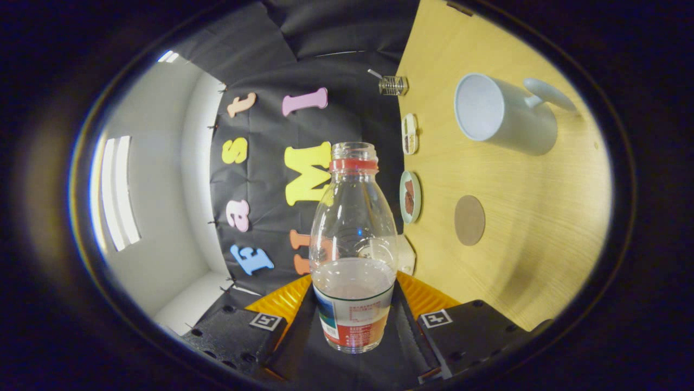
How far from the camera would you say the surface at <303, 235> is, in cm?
The surface at <303, 235> sits about 97.8 cm away.
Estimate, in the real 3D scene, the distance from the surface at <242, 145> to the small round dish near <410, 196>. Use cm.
About 106.4 cm apart.
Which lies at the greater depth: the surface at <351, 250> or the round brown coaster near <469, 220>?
That would be the round brown coaster near <469, 220>.
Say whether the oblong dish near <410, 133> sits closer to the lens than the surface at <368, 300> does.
No.
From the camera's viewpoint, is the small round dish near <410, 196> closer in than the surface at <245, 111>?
Yes.
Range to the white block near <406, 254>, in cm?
The camera is 55.1 cm from the white block near <406, 254>.
